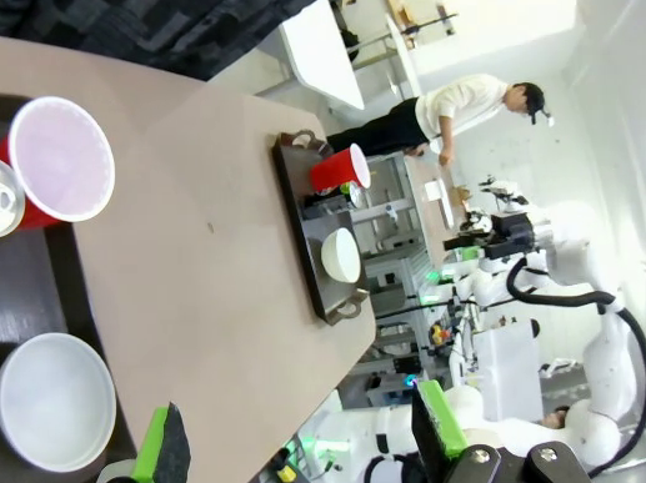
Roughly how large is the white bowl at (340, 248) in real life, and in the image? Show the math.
Physical size ≈ 10.3 cm
Edge pixels: (336, 229), (344, 281)
Size in pixels = sqrt((344 - 336)^2 + (281 - 229)^2) = 53 px
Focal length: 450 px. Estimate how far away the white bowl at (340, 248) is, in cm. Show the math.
Depth = focal length * physical size / size in pixels = 450 * 10.3 / 53 = 87.5 cm
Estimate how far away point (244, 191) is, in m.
0.745
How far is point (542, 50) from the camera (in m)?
3.608
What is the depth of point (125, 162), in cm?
52.2
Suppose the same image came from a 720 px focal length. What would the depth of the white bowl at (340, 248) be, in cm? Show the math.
Depth = focal length * physical size / size in pixels = 720 * 10.3 / 53 = 139.9 cm
